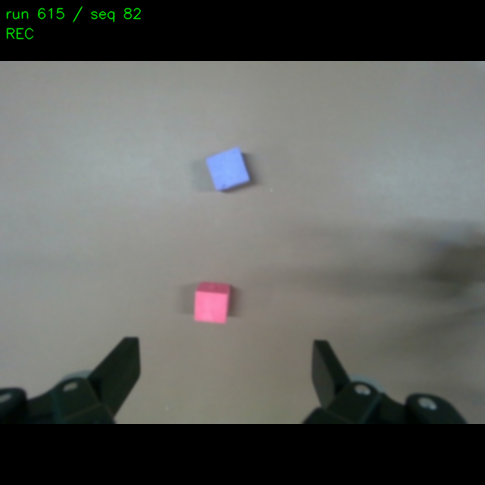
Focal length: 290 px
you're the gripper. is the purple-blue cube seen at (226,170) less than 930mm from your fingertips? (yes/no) yes
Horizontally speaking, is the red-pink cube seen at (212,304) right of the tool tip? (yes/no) no
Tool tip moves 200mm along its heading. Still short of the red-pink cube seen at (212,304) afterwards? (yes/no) yes
